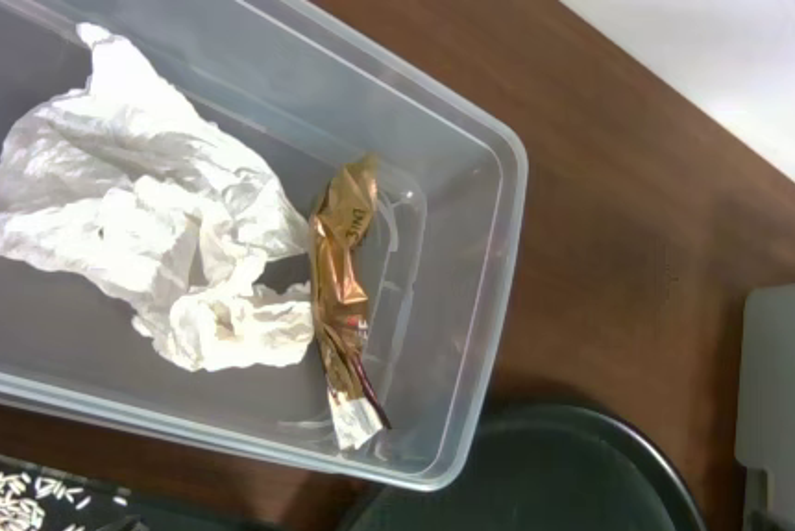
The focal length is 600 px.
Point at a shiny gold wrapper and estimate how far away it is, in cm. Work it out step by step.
Position in the image: (344, 278)
Opposite edges: (311, 305), (368, 302)
Span in the image = sqrt((368 - 311)^2 + (305 - 302)^2) = 57 px
Real span: about 3.1 cm
Depth = focal length * real span / span in the image = 600 * 3.1 / 57 = 32.6 cm
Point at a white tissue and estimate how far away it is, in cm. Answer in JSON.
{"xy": [137, 222], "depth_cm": 26.6}
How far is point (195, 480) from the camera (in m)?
0.31
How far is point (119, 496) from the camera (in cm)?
28.8
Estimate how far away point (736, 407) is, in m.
0.55
